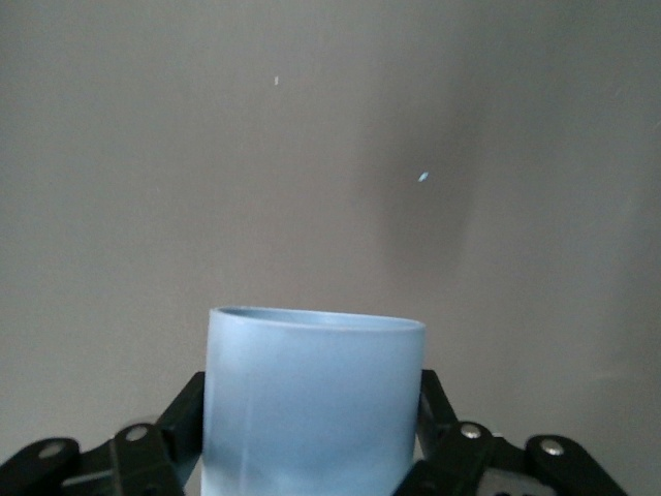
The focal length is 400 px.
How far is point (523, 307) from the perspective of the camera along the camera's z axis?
37.4 centimetres

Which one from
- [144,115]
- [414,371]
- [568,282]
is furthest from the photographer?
[568,282]

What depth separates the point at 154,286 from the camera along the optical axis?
363 mm

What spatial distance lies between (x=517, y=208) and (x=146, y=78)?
350mm

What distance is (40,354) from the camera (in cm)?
36.6

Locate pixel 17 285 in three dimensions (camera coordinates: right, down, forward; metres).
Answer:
(-0.287, 0.033, 0.359)

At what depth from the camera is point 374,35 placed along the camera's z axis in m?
0.346

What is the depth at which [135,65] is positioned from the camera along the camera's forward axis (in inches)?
13.49

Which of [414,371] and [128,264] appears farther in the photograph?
[128,264]

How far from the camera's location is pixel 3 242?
35.5 cm

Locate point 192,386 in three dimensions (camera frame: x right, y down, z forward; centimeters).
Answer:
(-4.9, 4.8, 14.0)

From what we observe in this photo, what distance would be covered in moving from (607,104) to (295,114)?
0.921 ft

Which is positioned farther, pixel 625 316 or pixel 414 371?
pixel 625 316

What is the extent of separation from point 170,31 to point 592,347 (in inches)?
18.94

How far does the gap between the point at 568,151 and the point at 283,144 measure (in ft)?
0.846

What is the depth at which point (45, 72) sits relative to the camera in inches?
13.44

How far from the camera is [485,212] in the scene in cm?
36.4

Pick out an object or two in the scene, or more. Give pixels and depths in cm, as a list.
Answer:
- cup (314, 403): 10.5 cm
